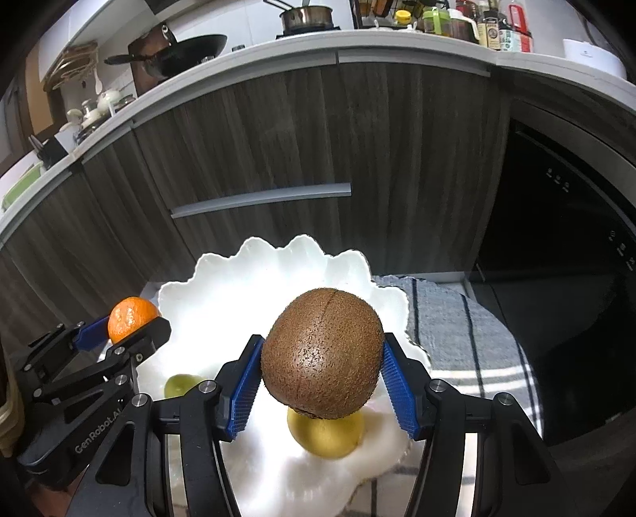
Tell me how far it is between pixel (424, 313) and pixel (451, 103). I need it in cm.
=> 48.5 centimeters
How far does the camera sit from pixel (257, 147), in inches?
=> 20.9 inches
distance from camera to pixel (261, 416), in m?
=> 0.197 meters
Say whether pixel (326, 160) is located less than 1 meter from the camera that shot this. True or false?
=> True
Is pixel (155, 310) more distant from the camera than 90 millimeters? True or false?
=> True
